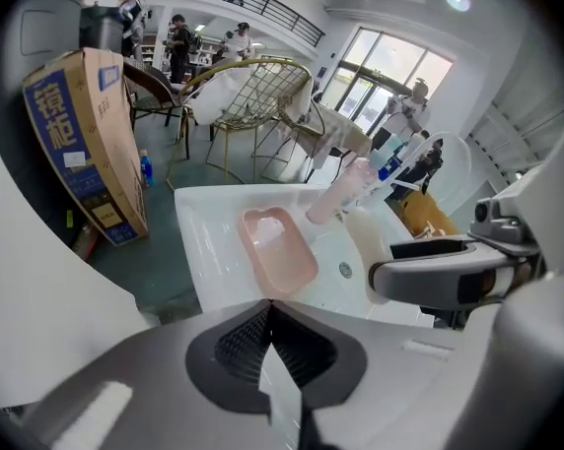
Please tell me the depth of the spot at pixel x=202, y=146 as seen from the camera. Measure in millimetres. I'd say 1135 millimetres.
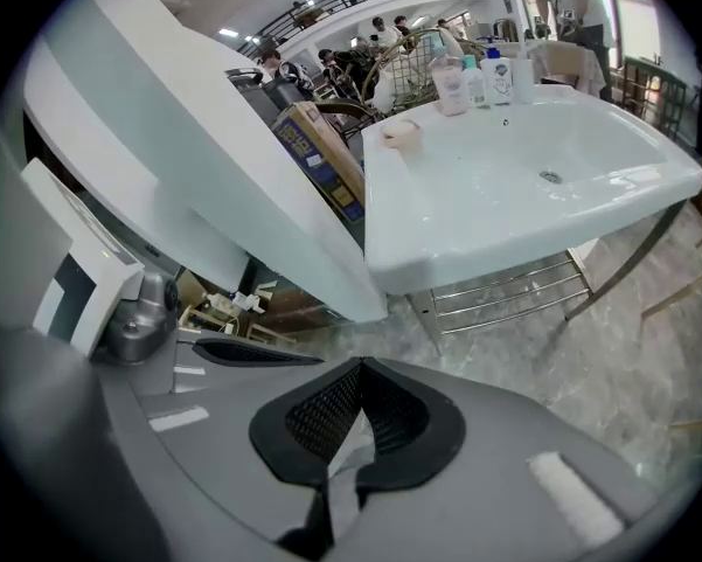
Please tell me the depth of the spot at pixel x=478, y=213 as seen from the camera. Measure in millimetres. I'd say 134 millimetres.
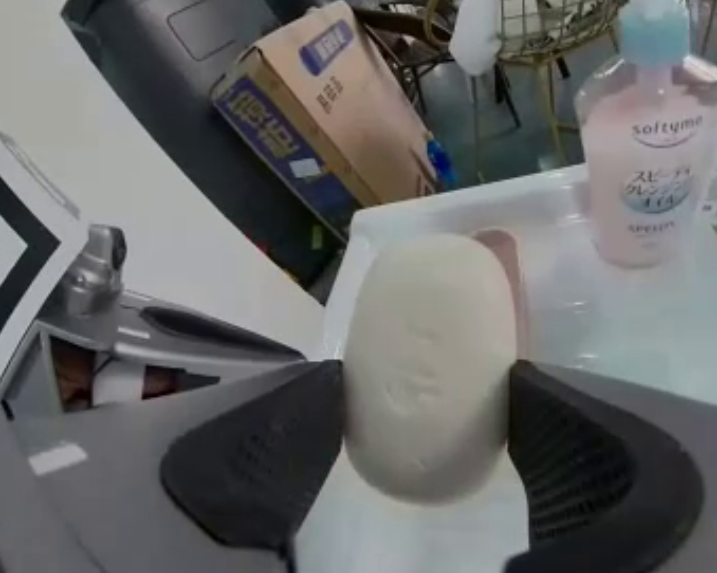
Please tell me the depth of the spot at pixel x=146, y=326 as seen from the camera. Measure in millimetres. I'd say 149 millimetres.
